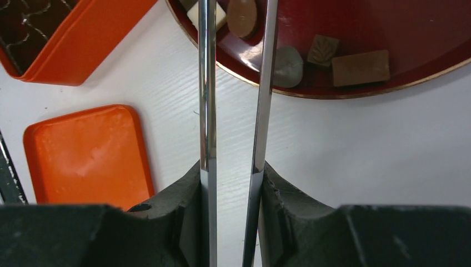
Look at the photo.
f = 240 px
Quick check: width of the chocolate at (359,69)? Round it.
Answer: 2 centimeters
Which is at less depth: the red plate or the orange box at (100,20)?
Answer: the red plate
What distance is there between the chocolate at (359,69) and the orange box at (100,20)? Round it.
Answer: 23 centimeters
